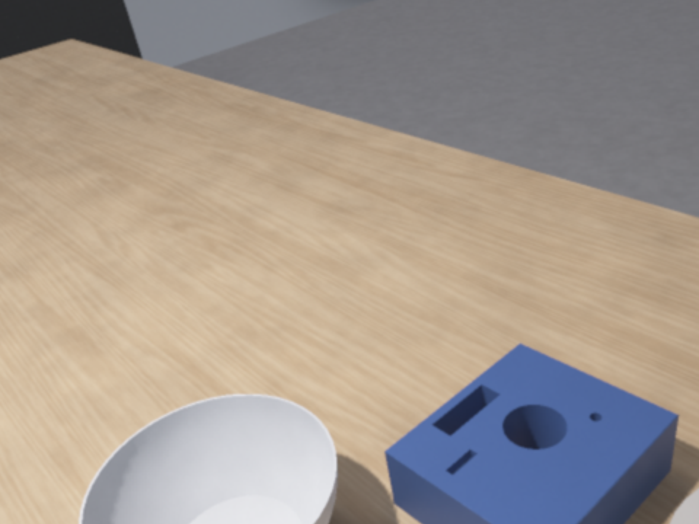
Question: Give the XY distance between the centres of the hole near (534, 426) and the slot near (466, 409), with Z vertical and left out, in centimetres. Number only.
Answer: 3

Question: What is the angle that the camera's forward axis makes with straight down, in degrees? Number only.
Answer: 60

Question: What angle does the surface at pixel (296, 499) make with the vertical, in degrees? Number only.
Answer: 39

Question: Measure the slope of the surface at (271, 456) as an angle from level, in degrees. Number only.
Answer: 59

